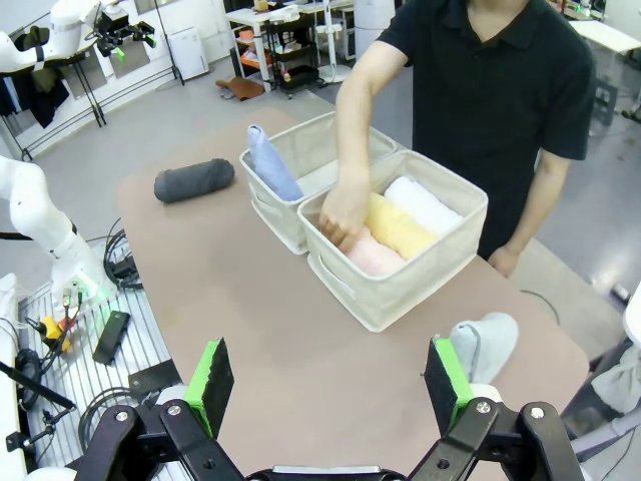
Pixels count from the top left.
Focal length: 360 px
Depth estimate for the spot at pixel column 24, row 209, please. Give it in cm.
62.3 cm.
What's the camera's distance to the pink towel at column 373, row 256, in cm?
61.9 cm.
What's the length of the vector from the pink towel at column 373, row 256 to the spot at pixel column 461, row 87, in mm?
369 mm.
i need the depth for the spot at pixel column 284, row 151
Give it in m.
0.821 m.
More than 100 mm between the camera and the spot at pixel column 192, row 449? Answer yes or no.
No.
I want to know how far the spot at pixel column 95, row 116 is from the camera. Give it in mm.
3279 mm.
